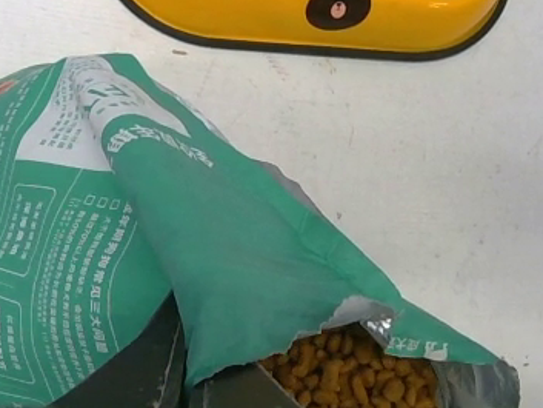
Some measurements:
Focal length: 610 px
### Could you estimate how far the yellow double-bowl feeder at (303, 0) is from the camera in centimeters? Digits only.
48.3

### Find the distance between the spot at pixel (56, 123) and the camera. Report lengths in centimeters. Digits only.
16.9

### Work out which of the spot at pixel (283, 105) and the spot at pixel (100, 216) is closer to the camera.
spot at pixel (100, 216)

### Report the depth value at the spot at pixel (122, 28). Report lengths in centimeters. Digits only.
48.0

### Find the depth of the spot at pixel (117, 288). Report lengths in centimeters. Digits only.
14.2

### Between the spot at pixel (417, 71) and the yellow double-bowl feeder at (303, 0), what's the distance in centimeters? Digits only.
12.7

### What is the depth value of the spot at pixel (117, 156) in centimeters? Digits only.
14.3

